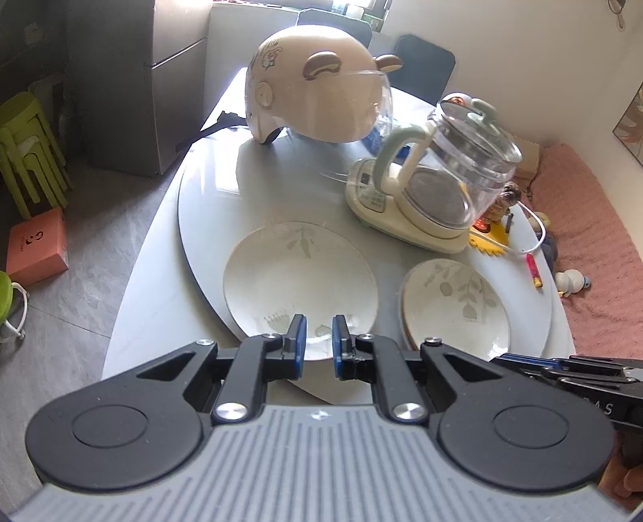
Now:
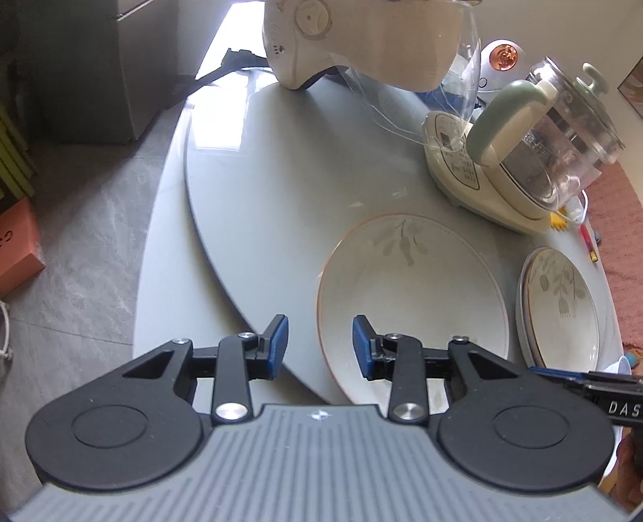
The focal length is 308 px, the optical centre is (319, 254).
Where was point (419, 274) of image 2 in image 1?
[317, 267]
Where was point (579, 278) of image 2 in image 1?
[489, 289]
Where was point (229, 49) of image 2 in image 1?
[223, 111]
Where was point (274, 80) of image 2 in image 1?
[251, 136]
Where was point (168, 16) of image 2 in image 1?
[197, 68]
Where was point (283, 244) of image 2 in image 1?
[225, 237]
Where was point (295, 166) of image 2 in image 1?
[247, 194]
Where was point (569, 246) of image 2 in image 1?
[503, 270]
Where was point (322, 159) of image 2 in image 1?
[267, 190]
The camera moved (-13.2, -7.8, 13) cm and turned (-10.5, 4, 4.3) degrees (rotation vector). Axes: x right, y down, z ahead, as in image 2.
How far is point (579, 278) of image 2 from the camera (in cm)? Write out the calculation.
Same point in image 1: (489, 289)
Lens distortion: too large to triangulate
Depth by eye ≈ 31.0 cm
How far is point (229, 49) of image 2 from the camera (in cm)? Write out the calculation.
Same point in image 1: (223, 111)
Lens distortion: too large to triangulate
Depth by eye ≈ 36.0 cm
